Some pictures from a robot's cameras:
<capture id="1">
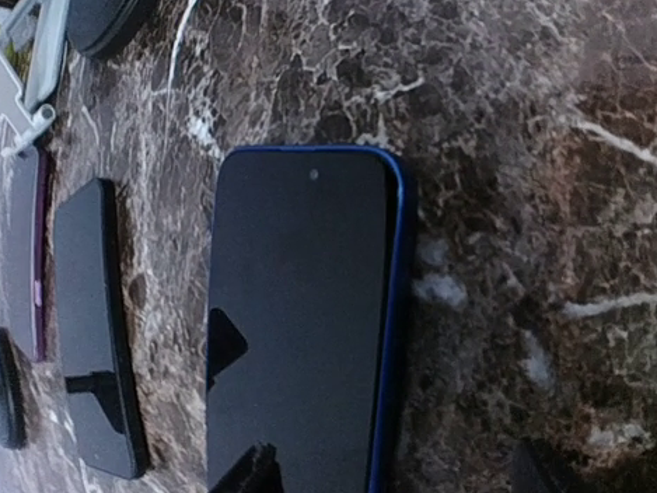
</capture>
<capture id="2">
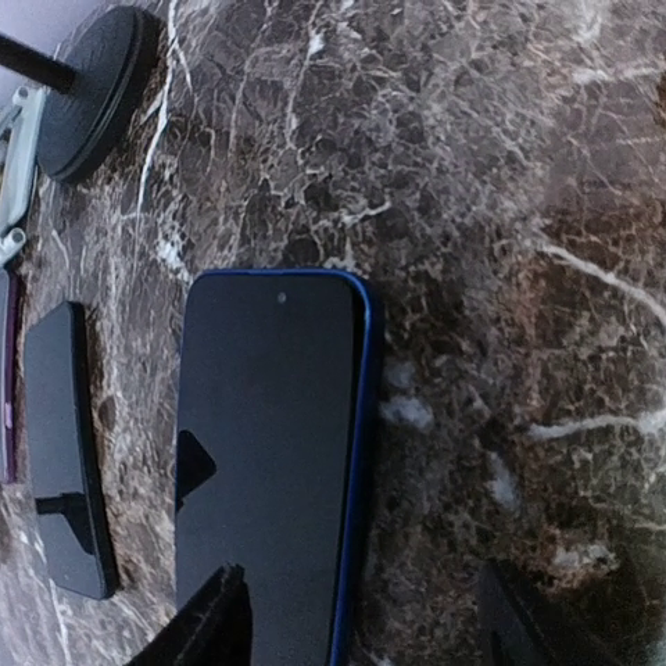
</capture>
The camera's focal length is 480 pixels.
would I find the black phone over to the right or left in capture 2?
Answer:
left
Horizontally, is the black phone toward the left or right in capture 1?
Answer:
left
